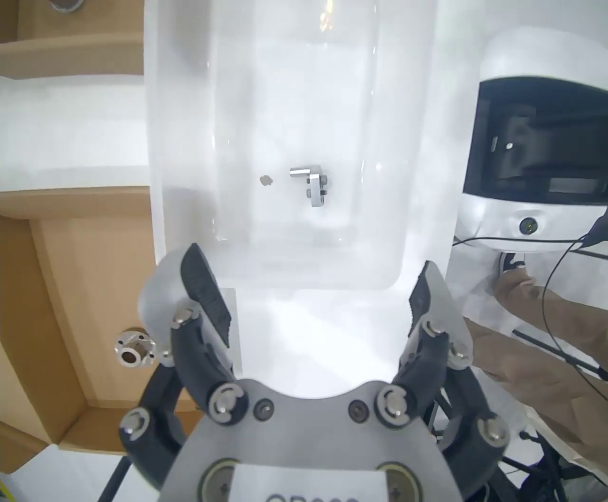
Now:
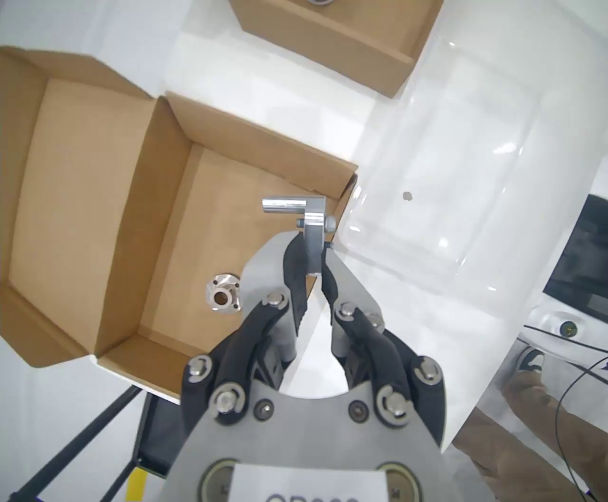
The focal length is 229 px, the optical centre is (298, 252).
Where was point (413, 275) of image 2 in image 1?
[309, 259]
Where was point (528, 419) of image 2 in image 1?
[524, 316]
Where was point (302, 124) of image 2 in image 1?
[114, 150]
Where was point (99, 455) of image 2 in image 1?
hidden
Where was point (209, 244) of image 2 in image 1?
[96, 308]
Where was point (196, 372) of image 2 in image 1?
on the gripper
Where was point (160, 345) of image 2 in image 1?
[106, 413]
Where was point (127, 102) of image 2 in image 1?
out of view
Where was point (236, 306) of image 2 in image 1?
[151, 356]
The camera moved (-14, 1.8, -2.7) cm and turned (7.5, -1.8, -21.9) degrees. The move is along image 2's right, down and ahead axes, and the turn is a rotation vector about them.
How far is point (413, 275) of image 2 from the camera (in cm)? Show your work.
Match in image 1: (309, 259)
Lens distortion: small
With the camera's turn undone = (309, 259) rotated by (-7.5, 1.8, 21.9) degrees = (307, 294)
Parallax in x = 307 - 413 = -106 px
Pixels from centre = 307 - 298 = 9 px
Depth = (focal length · move right - pixels from centre · move ahead) / parallax = (229 · (-14) - 9 · (-2.7)) / (-106) = (-3206 - (-24.3)) / (-106) = -3181.7 / (-106) = 30.0 cm
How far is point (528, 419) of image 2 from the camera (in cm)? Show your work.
Match in image 1: (524, 316)
Lens distortion: too large to triangulate
Depth ≈ 69.5 cm
